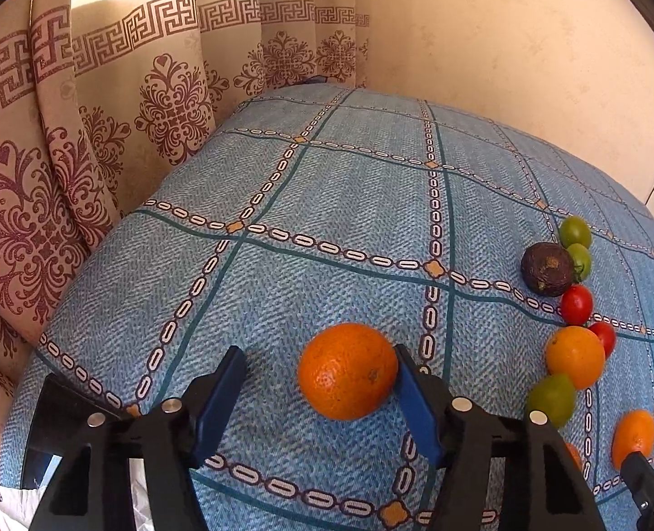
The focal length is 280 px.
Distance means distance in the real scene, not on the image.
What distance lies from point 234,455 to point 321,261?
11.2 centimetres

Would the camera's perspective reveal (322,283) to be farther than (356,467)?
Yes

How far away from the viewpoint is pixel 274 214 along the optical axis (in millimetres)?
185

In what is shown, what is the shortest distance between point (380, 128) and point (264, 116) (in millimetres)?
135

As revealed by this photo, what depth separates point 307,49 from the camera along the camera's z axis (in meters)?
0.437

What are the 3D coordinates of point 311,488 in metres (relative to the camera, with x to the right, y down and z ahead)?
(-0.005, 0.090, 0.086)

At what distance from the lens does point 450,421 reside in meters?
0.067

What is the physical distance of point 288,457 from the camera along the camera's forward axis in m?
0.093

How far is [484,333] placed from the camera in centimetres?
13.1

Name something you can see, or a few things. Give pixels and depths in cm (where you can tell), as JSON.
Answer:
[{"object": "patterned curtain", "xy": [48, 183]}, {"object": "large orange", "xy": [347, 371], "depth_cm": 9.0}]

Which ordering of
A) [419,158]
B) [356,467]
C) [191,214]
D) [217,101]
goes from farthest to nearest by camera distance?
[217,101] > [419,158] > [191,214] > [356,467]

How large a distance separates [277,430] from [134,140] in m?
0.353

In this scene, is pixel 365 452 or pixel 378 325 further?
pixel 378 325

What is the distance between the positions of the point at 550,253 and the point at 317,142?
0.222 metres

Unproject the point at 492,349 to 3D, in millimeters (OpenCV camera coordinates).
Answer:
(88, 43, 124)

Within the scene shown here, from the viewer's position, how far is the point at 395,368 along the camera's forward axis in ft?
0.329

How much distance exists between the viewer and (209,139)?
0.257 meters

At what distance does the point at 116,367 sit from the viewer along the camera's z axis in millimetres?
110
